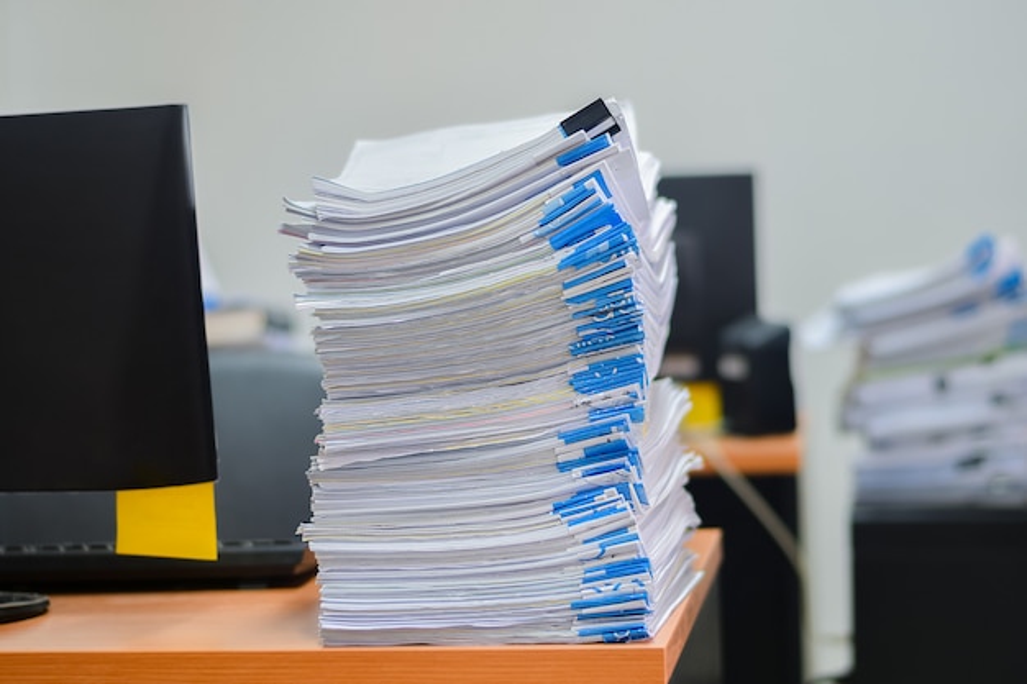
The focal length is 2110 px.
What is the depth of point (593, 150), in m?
1.62
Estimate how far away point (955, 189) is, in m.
3.50
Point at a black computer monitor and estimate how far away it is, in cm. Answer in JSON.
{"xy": [709, 268], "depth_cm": 296.5}
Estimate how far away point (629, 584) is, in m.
1.59
